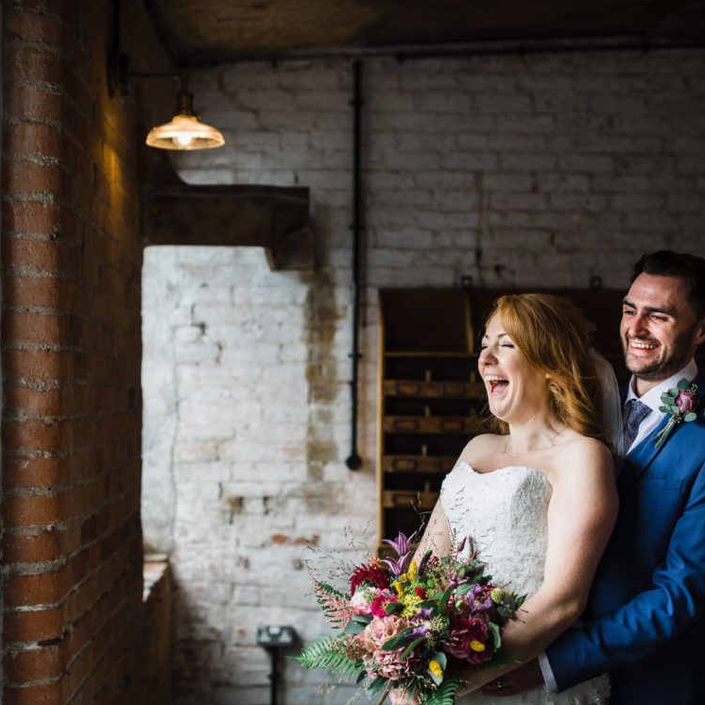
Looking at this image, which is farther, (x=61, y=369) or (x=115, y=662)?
(x=115, y=662)

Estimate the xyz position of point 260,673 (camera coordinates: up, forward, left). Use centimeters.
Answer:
(-154, 433, 44)

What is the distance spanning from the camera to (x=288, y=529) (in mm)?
4351

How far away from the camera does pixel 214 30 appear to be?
409 centimetres

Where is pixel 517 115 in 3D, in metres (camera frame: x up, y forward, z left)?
(1.13, 4.40, -0.79)

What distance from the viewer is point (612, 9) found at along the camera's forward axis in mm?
4048

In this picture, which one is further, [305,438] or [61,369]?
[305,438]

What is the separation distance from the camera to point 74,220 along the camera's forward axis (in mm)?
2476

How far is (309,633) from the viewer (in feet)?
14.2

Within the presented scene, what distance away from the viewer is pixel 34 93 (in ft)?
7.30

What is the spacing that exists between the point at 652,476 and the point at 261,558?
252cm

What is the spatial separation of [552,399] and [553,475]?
0.22m

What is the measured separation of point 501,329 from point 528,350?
9 cm

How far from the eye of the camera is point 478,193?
4.39m

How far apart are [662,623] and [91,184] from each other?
196 centimetres

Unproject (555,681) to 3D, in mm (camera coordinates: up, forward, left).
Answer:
(-756, 2072, -465)

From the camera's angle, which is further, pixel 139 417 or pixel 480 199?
pixel 480 199

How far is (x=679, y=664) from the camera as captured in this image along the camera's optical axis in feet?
7.26

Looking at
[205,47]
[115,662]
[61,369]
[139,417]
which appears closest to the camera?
[61,369]

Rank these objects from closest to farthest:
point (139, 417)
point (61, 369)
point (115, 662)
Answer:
point (61, 369), point (115, 662), point (139, 417)

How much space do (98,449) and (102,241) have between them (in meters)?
0.65

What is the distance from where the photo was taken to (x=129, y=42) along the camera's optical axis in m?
3.46

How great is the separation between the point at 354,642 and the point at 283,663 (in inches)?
100
